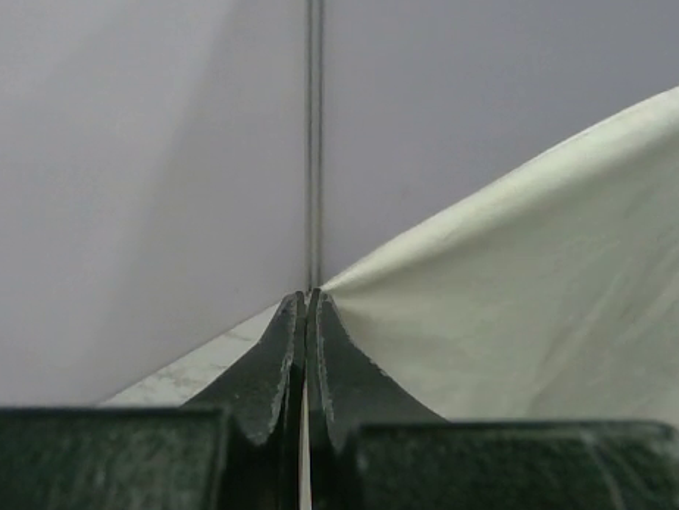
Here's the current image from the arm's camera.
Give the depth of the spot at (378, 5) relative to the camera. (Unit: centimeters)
101.2 cm
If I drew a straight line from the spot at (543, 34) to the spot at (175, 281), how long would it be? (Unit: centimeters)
72.5 cm
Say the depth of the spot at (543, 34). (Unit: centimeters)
87.4 cm
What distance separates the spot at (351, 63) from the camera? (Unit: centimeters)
108.4 cm
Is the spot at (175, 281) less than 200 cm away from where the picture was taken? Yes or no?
yes
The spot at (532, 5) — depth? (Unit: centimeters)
86.9 cm
